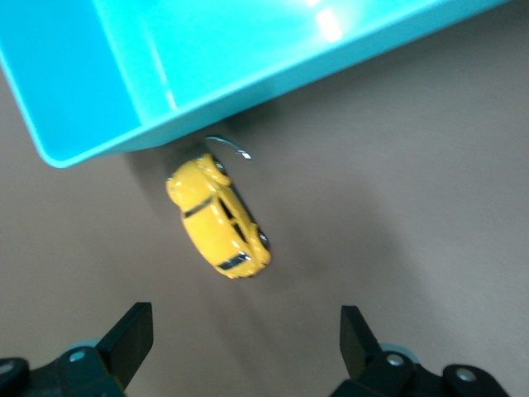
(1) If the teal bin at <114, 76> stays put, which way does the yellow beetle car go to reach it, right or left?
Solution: Left.
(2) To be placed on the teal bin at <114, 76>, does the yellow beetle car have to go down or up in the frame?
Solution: Up.
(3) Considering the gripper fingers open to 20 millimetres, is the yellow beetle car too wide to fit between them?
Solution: Yep.
